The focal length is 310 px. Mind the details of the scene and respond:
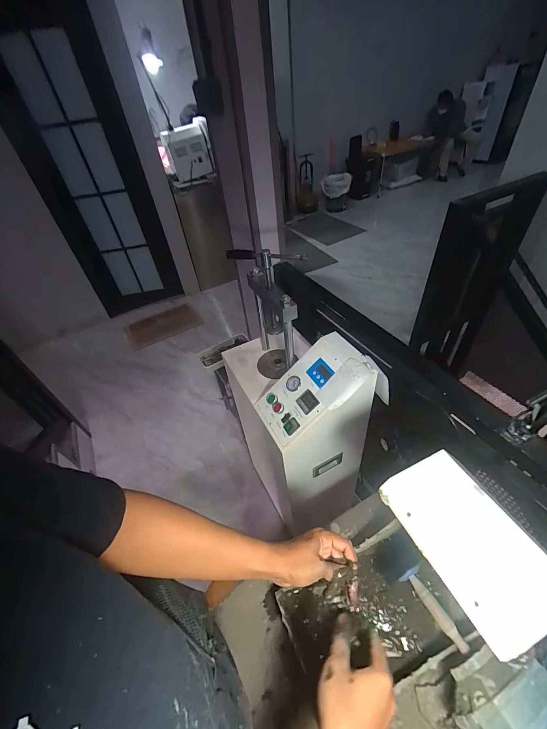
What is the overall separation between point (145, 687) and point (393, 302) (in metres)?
2.343

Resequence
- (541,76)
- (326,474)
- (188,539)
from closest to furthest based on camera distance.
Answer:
1. (188,539)
2. (326,474)
3. (541,76)

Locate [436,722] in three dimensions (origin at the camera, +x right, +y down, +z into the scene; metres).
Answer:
(0.246, 0.543, 0.465)

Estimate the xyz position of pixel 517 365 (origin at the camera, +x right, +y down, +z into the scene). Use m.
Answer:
(1.371, 0.006, 1.723)

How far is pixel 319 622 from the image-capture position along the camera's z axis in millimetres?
552

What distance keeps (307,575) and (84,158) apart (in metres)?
2.522

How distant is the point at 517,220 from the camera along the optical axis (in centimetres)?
161.0

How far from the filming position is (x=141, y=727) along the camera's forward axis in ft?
0.793

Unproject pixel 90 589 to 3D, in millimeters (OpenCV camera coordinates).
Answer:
(-154, 190, 258)

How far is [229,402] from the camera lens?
1.754 metres

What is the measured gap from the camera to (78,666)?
0.732 feet

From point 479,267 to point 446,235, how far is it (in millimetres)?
244

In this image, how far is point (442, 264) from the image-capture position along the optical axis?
1590 millimetres

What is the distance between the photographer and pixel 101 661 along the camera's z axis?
240mm

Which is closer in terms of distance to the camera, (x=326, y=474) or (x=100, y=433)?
(x=326, y=474)

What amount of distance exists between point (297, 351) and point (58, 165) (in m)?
2.165

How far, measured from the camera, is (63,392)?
6.684 ft

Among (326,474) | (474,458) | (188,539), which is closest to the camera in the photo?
(188,539)

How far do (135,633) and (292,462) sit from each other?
559 millimetres

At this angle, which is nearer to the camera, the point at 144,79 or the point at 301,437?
the point at 301,437

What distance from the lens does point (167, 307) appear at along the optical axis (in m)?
2.529

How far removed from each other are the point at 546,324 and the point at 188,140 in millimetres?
2421

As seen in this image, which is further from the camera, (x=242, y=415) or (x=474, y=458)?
(x=242, y=415)
